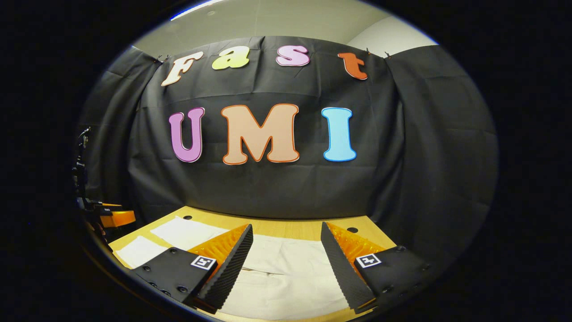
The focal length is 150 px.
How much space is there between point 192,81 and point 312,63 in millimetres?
588

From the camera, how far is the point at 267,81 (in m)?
0.510

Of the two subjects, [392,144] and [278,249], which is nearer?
[278,249]

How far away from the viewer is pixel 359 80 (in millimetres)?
519

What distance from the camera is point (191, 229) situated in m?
0.443

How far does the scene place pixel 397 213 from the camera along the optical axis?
0.620 m

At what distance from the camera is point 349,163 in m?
0.589

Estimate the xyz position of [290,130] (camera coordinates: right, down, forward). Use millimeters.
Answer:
(14, -151, 550)

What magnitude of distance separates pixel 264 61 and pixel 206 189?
0.749 metres

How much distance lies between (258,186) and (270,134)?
0.841ft

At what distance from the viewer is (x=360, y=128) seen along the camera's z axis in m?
0.557

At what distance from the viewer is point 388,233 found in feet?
2.080

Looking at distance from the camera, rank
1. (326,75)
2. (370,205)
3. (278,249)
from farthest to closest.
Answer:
(370,205) > (326,75) > (278,249)

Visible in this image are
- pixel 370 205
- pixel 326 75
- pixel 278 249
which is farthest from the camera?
pixel 370 205

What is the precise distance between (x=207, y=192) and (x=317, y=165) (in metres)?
0.532

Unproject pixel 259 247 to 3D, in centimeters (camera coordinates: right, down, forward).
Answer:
(-9.5, 32.4, 41.3)

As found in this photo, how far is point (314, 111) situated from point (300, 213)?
51.8 centimetres

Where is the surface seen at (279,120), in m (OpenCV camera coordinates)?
(-0.027, -0.199, 0.538)

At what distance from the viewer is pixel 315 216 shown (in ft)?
2.114

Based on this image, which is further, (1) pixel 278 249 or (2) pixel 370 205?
(2) pixel 370 205

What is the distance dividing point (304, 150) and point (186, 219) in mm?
660

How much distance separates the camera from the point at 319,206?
0.634 metres

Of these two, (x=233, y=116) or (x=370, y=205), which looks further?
(x=370, y=205)
